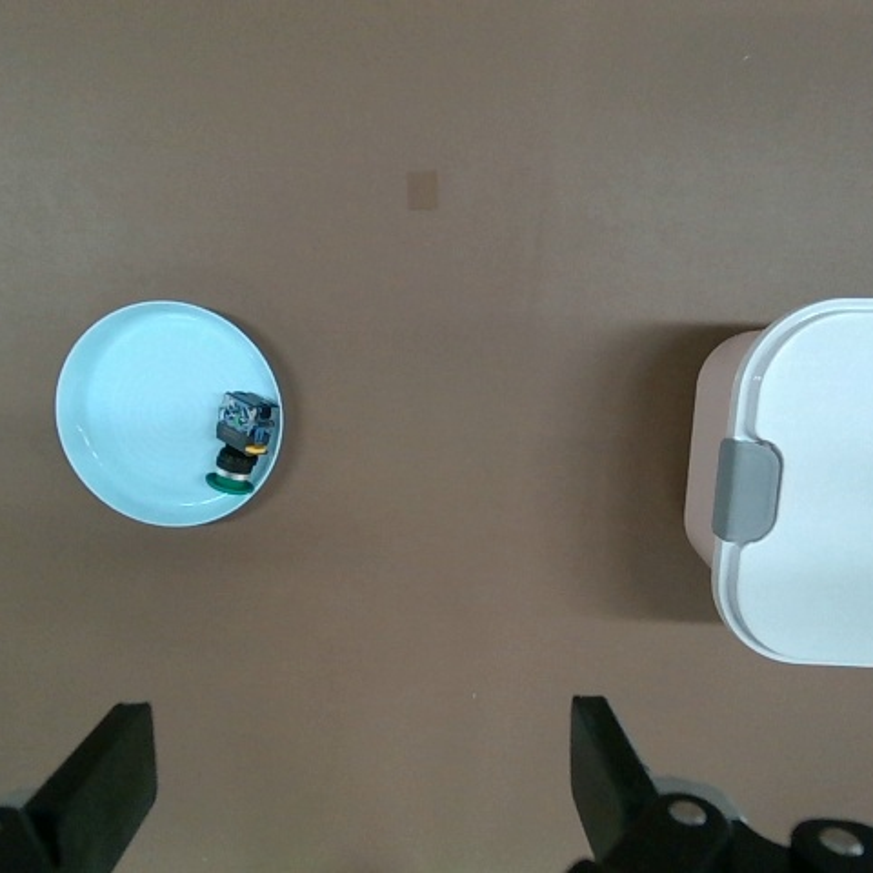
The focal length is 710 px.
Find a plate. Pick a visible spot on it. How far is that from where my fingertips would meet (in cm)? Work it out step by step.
Where the fingertips would meet: pixel (367, 710), depth ≈ 16.4 cm
Plate: pixel (144, 381), depth ≈ 58.1 cm
Ahead = object depth − fingertip depth = 58.1 − 16.4 = 41.7 cm
Right of the fingertips ≈ -21.0 cm
Down from the fingertips ≈ -11.5 cm
Straight-line distance = √(ahead² + right² + down²) = √(41.7² + (-21.0)² + (-11.5)²) = 48.1 cm
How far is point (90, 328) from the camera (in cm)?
57.4
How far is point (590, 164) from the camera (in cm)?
54.4
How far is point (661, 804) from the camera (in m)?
0.11
